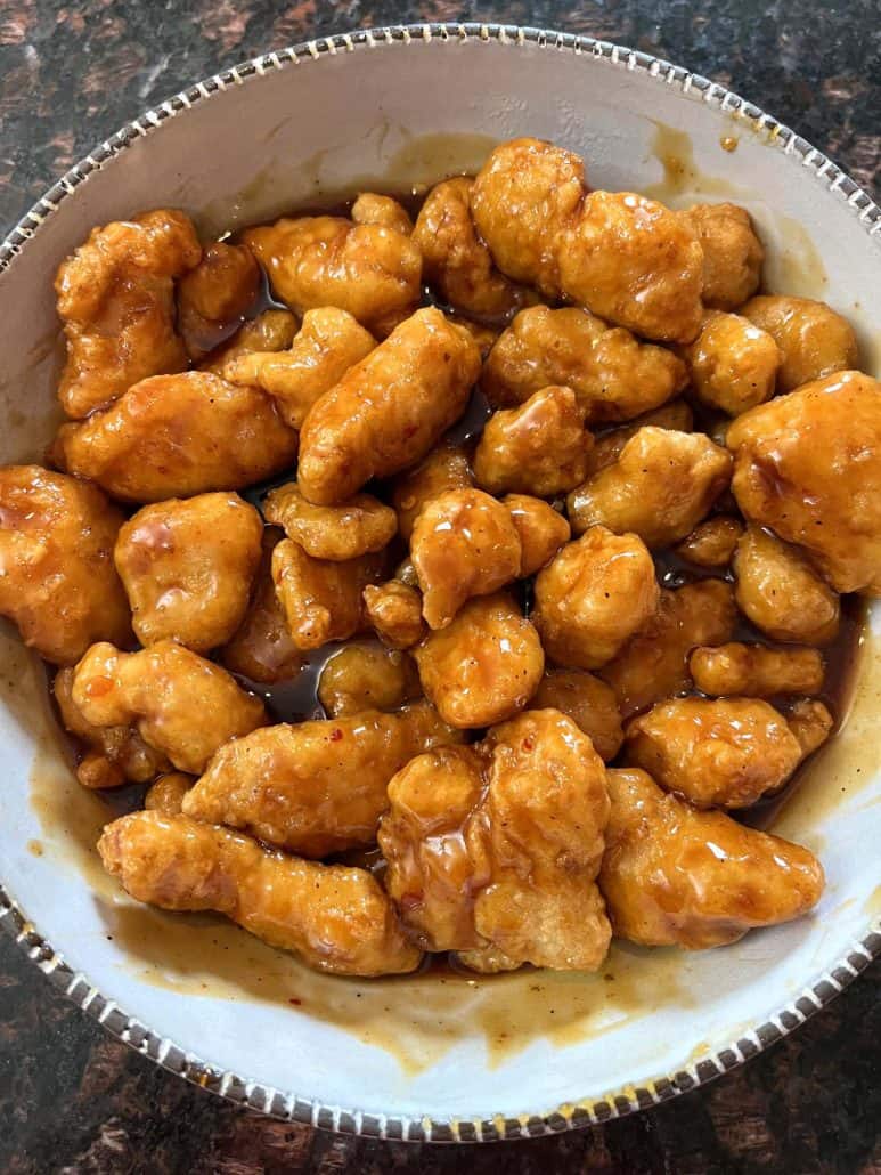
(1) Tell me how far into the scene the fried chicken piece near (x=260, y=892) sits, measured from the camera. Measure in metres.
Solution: 0.386
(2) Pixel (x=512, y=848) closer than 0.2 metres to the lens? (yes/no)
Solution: no
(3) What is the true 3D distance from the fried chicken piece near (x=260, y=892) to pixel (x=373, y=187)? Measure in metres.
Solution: 0.197
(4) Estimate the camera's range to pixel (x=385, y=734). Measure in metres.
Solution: 0.396
